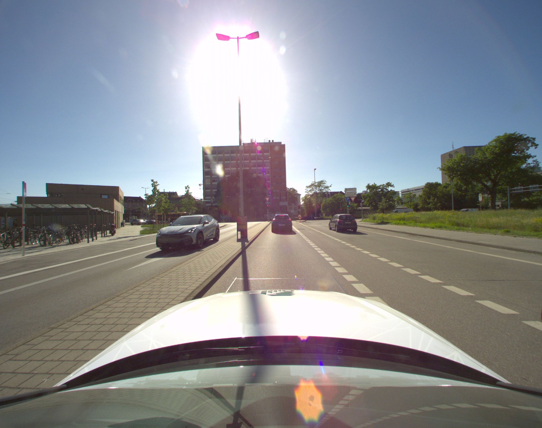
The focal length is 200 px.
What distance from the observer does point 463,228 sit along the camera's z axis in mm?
14149

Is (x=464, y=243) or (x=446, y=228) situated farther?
(x=446, y=228)

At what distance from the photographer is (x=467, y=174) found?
28530 millimetres

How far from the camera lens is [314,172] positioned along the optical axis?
50.6 metres

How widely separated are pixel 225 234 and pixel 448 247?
44.3ft

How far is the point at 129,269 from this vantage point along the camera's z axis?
19.4 feet

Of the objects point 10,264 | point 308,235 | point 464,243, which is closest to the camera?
point 10,264

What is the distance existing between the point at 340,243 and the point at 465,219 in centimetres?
1280

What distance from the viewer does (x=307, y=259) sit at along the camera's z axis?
6.87m

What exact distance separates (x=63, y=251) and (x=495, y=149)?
44.2 metres

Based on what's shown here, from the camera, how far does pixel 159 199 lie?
23.2 meters

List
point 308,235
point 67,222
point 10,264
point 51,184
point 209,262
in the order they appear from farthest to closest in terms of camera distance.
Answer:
point 51,184
point 67,222
point 308,235
point 10,264
point 209,262

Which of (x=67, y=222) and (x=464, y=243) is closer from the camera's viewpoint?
(x=464, y=243)

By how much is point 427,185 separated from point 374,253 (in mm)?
81351

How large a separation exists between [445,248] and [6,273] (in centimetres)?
1572

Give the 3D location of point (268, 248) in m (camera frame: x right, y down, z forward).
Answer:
(-0.27, 1.58, 9.18)

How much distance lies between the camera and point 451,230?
14613 millimetres

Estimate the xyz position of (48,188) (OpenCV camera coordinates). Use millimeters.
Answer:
(-36052, -3851, 32325)

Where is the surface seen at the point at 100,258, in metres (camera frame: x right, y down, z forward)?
(-6.99, 1.81, 8.12)

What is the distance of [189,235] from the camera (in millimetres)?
9246

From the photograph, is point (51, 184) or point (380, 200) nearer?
point (51, 184)

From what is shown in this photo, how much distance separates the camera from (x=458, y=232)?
518 inches

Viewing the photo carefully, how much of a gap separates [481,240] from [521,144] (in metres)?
26.9
